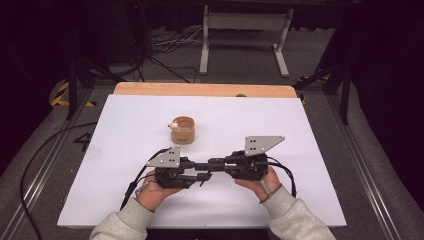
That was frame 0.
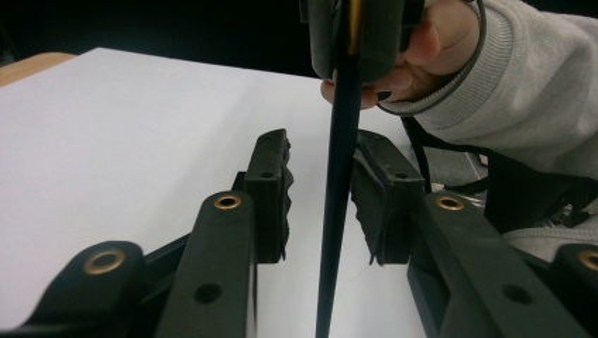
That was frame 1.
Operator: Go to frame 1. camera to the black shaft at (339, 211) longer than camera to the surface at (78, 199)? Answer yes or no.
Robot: No
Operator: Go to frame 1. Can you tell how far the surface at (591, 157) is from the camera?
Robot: 11.3 inches
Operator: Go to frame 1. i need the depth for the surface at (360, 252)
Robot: 9.0 inches
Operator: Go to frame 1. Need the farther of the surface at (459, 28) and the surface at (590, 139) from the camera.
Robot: The surface at (590, 139)
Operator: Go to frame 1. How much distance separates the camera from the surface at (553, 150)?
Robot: 11.4 inches
